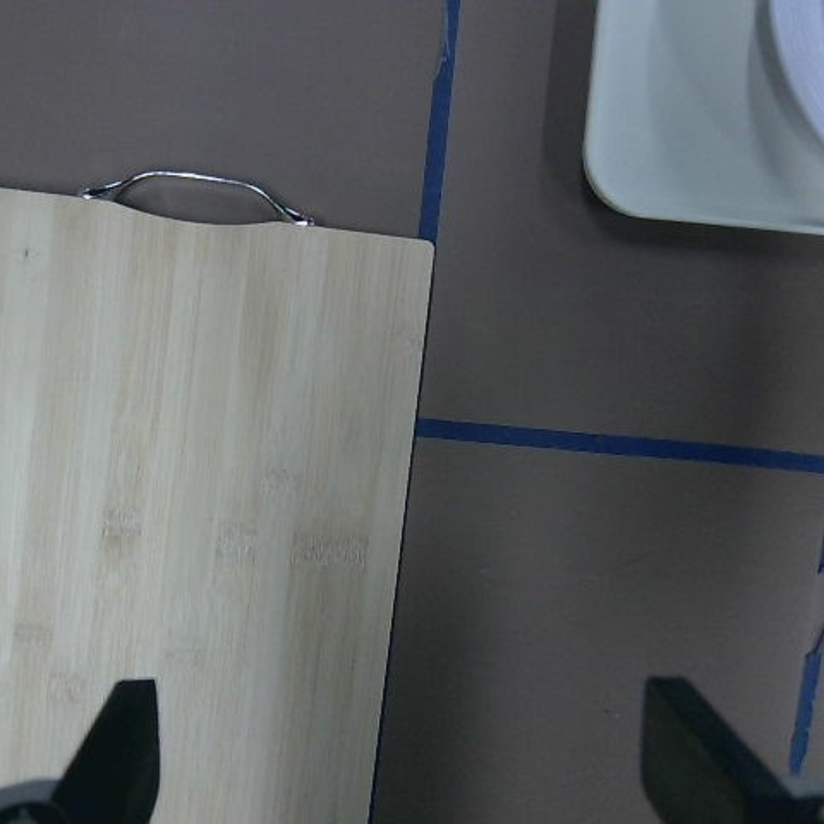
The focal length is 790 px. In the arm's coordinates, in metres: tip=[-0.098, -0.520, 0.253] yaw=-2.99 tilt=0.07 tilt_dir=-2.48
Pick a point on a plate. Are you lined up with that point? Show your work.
Plate: at (821, 35)
Where the gripper would land: (329, 493)
Gap right in the image ≈ 0.259 m
Gap up in the image ≈ 0.233 m
Image right, in the arm's axes = (cos(yaw), sin(yaw)) = (cos(-2.99), sin(-2.99)) = (-0.989, -0.151)
Image up, in the arm's axes = (-sin(yaw), cos(yaw)) = (0.151, -0.989)
Move = gap right × image right + gap up × image up = 0.259 × (-0.989, -0.151) + 0.233 × (0.151, -0.989) = (-0.221, -0.270) m
Goal = tip + move = (-0.098, -0.520) + (-0.221, -0.270) = (-0.319, -0.790) m
Distance to move = √((-0.221)² + (-0.270)²) = 0.349 m
Lined up (within 0.02 m)? 0.349 ≥ 0.02, so no
